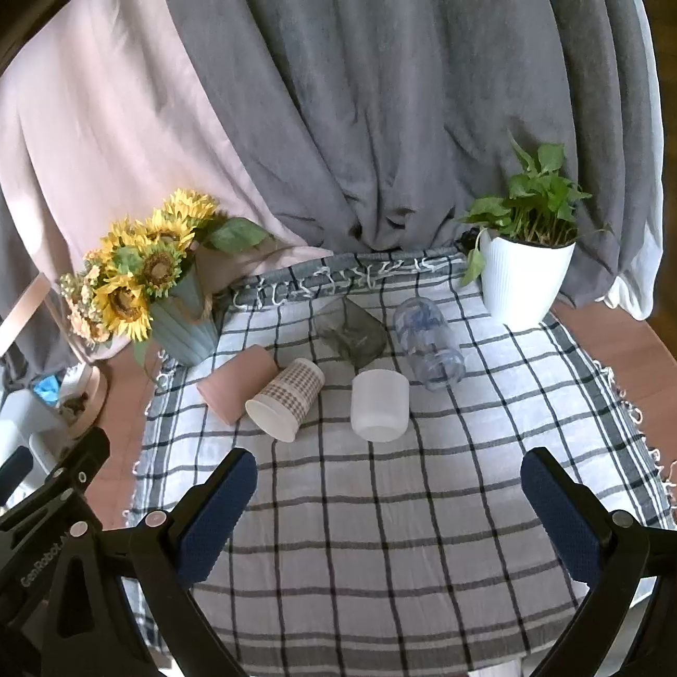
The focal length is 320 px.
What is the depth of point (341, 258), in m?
0.561
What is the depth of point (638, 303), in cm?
45.8
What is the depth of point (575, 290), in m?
0.478
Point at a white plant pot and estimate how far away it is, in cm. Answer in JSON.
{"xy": [523, 276], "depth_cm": 38.6}
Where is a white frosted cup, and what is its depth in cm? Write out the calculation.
Location: (378, 391)
Endpoints: (379, 369), (379, 442)
Apparent size = 442 - 369 = 73 px
Physical size ≈ 8.2 cm
Depth = focal length · physical size / apparent size = 320 · 8.2 / 73 = 35.9 cm
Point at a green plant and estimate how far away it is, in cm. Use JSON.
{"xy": [535, 212], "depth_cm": 37.9}
